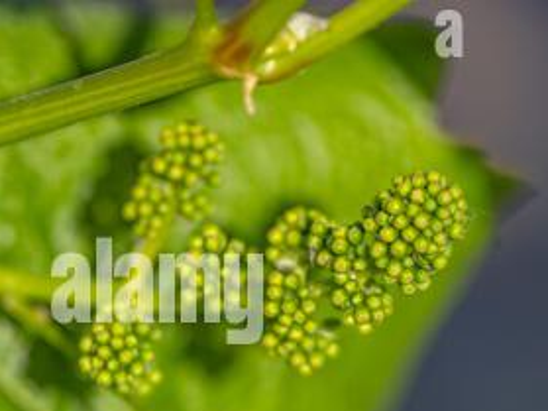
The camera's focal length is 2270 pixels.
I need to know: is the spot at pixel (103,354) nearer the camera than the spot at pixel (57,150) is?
yes
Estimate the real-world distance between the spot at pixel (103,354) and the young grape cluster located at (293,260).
0.029 m
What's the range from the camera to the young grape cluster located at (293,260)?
0.308 m
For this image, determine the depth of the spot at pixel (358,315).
0.297 m
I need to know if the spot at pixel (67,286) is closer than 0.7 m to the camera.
yes
